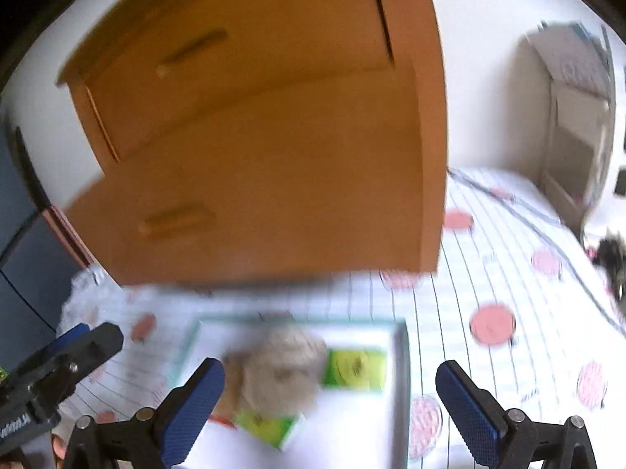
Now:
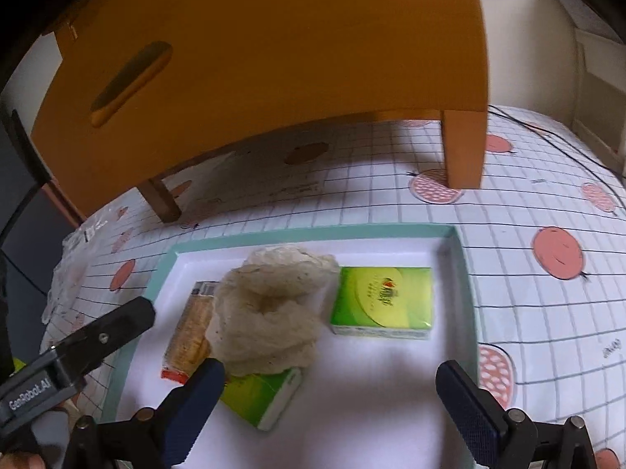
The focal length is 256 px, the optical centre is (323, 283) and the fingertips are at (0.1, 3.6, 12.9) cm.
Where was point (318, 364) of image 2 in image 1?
[315, 411]
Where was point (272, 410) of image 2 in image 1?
[288, 439]
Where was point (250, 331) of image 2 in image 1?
[270, 389]
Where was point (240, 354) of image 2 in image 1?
[265, 403]
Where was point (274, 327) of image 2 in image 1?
[286, 386]
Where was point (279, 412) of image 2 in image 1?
[292, 441]
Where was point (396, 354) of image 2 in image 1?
[363, 404]
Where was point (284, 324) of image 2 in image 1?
[293, 385]
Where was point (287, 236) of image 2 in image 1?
[290, 323]
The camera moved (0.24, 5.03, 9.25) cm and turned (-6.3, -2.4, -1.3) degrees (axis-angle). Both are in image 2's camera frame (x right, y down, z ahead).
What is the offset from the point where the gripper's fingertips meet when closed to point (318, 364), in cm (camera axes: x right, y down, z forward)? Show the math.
In image 1: (315, 411)
Lens distortion: too large to triangulate
Estimated depth ≈ 16.7 cm
Right of the camera ≈ -0.3 cm
Down from the camera ≈ 5.5 cm
Offset = (right, down, depth) − fingertips = (-0.3, 5.5, 16.7) − (0.1, 3.6, 12.9) = (-0.4, 1.9, 3.8) cm
Would closing now pinch that exact spot? no
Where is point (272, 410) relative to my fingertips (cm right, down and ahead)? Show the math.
In image 1: (288, 439)
Lens distortion: too large to triangulate
Estimated depth ≈ 14.4 cm
Right of the camera ≈ -3.2 cm
Down from the camera ≈ 7.9 cm
Offset = (right, down, depth) − fingertips = (-3.2, 7.9, 14.4) − (0.1, 3.6, 12.9) = (-3.3, 4.3, 1.5) cm
Would closing now pinch that exact spot? no
